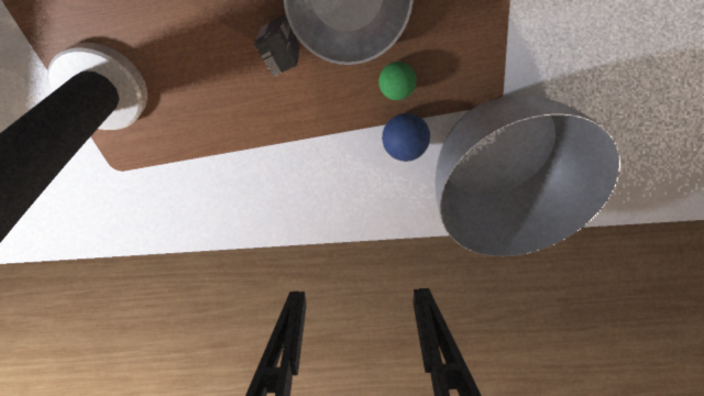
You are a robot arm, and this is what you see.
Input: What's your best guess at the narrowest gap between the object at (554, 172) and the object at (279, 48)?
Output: 18cm
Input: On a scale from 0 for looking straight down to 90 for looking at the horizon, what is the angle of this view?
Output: 38 degrees
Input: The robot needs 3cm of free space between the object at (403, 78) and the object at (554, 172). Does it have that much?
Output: yes
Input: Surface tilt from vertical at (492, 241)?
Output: 6 degrees
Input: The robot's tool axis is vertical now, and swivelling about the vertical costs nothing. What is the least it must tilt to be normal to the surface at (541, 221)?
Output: 79 degrees
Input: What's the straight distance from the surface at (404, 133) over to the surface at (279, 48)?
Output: 16cm
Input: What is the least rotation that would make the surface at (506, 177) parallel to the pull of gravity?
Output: 90 degrees
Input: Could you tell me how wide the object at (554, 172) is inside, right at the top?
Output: 19cm
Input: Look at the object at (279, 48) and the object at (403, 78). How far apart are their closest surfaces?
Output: 9cm
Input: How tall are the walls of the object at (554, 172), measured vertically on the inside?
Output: 9cm
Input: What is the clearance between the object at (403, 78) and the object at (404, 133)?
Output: 2cm
